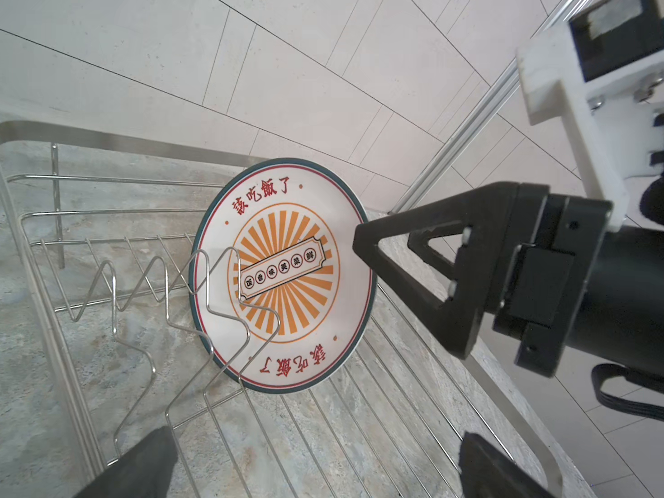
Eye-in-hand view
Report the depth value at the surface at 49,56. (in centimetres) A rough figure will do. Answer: 34cm
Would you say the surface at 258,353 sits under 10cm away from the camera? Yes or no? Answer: no
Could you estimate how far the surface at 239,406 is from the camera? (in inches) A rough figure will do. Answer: 10in
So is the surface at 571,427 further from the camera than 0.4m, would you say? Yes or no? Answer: yes
